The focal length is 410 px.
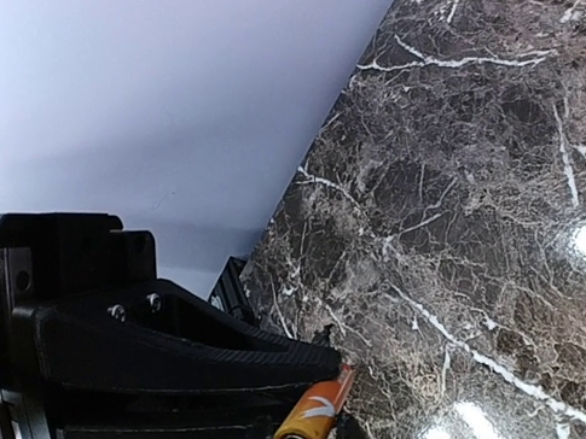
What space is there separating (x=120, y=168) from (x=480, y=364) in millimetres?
495

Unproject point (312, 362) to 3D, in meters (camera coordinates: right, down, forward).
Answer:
(0.005, 0.037, 0.103)

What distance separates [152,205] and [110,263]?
1.527 ft

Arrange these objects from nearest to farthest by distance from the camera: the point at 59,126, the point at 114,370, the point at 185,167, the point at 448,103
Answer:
the point at 114,370
the point at 448,103
the point at 59,126
the point at 185,167

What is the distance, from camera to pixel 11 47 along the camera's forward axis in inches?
16.11

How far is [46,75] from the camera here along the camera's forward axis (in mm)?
444

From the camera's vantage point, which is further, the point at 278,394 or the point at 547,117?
the point at 547,117

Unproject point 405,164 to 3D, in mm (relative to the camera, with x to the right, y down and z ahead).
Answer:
(109, -54, 390)

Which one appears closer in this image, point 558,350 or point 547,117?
point 558,350

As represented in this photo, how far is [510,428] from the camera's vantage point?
8.66 inches

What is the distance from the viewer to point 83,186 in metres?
0.531

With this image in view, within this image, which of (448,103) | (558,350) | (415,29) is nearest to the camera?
(558,350)

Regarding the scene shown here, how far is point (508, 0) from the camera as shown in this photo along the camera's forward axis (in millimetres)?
323

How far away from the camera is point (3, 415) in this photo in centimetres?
9.3

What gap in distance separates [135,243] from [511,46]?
0.341 m

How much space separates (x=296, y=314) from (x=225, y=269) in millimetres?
237

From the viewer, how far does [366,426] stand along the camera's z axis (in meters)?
0.324

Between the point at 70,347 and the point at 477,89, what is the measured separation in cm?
36.1

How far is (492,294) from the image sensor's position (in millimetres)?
269

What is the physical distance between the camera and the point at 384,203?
39.7cm

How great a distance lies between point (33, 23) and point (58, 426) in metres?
0.509

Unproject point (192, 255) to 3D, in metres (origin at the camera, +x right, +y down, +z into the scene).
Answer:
(-0.159, 0.056, 0.643)

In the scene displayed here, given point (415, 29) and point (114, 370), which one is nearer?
point (114, 370)
